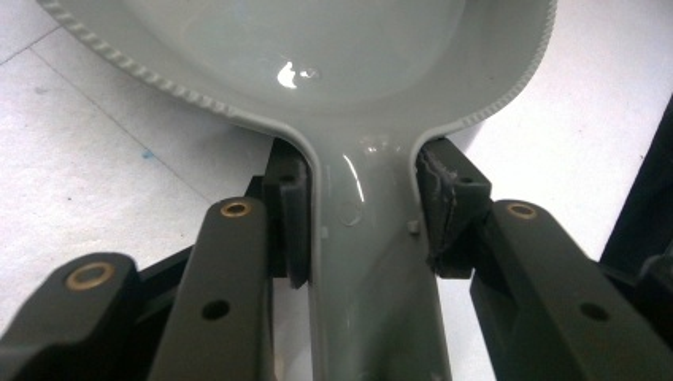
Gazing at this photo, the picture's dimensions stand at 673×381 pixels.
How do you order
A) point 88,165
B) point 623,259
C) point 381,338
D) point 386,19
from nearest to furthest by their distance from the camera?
point 381,338 → point 88,165 → point 386,19 → point 623,259

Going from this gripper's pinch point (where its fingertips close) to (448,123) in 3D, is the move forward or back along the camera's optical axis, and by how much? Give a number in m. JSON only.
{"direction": "back", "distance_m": 0.017}

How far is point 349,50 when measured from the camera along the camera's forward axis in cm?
11.8

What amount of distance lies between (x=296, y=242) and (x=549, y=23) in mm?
104

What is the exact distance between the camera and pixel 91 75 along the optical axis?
100 mm

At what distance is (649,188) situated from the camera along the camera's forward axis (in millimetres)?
164

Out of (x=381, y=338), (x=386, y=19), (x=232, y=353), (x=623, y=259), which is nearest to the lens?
(x=232, y=353)

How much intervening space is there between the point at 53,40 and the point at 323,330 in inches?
4.33

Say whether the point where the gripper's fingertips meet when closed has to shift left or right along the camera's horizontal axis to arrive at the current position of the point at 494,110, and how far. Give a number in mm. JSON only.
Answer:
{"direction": "right", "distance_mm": 38}

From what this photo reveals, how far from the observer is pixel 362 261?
0.080m

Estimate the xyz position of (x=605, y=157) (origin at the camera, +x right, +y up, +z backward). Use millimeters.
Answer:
(125, 15, -159)

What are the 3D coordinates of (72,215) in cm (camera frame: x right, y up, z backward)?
(-7.1, -0.7, -9.2)

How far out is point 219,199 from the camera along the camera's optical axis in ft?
0.341

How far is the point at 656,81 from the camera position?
18.3 centimetres

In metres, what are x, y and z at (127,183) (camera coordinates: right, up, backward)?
(-0.059, 0.002, -0.098)

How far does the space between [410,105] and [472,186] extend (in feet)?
0.155

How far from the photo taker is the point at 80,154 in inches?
3.75

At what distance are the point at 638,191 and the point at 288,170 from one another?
17.5 cm

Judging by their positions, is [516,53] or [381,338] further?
[516,53]

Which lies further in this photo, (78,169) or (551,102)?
(551,102)

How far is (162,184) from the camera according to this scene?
10.0 centimetres

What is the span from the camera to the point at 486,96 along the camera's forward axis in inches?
3.83

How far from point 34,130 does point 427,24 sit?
132 mm

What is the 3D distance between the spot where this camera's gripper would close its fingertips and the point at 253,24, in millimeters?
57

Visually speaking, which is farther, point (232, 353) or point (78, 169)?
point (78, 169)

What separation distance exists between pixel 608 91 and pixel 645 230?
0.069 m

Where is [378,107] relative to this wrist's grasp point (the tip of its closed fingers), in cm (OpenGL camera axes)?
(0.9, 2.3, -0.5)
